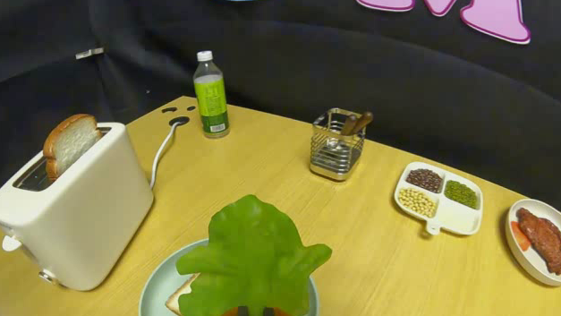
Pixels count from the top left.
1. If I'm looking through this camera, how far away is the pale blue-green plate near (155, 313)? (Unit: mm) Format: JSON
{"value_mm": 256}
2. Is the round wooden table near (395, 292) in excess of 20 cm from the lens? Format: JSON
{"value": true}
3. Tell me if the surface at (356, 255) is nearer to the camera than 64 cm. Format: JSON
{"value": true}
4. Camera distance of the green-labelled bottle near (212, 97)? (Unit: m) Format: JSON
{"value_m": 0.580}
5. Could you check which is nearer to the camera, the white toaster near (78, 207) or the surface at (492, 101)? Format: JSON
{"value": "white toaster near (78, 207)"}
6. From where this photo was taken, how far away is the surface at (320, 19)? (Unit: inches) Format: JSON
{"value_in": 22.1}
